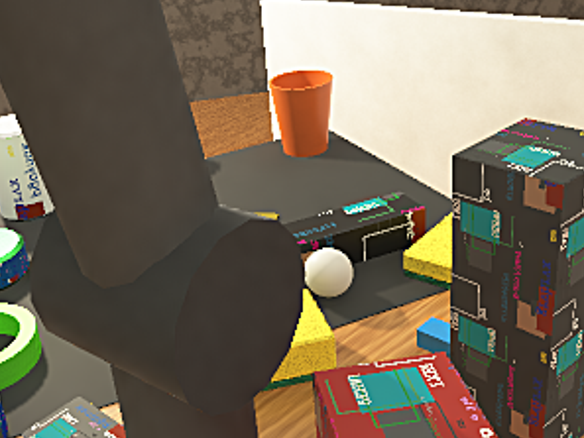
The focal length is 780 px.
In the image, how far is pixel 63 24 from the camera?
0.258 metres

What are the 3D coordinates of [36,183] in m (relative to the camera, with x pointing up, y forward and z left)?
(0.040, 0.866, 0.292)

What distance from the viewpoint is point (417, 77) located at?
1.090 m

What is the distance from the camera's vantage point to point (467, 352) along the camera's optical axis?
0.516m

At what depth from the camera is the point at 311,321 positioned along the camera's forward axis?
0.604 meters

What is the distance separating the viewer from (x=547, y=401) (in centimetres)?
48.4

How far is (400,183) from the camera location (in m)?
0.897

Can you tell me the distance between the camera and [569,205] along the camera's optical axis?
1.407 feet

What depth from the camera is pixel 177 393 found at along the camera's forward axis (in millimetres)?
324

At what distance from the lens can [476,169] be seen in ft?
1.493
